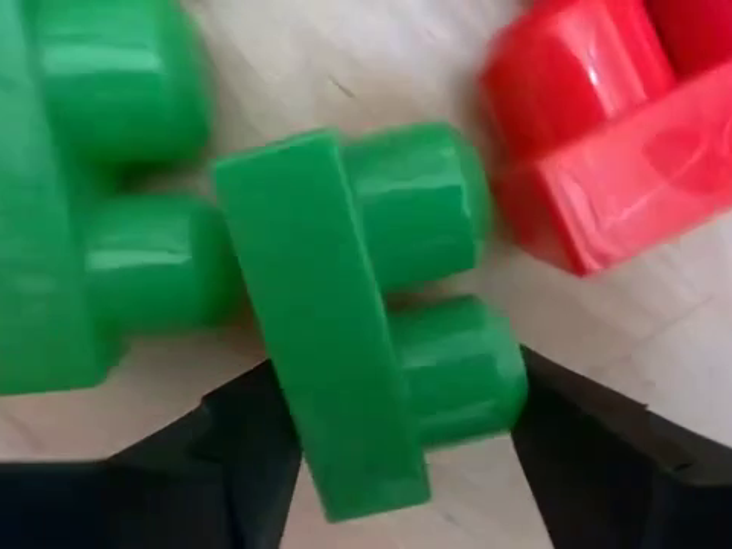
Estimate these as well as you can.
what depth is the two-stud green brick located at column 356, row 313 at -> The depth is 7.7 centimeters.
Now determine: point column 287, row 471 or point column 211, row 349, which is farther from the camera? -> Point column 211, row 349 is the farther one.
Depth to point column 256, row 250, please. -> 7.4 centimeters.
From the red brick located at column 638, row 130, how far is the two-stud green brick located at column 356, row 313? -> Around 5.1 centimeters.
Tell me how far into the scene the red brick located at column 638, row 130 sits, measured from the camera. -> I'd estimate 7.3 centimeters.
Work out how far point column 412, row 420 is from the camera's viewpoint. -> Close to 8.3 centimeters.
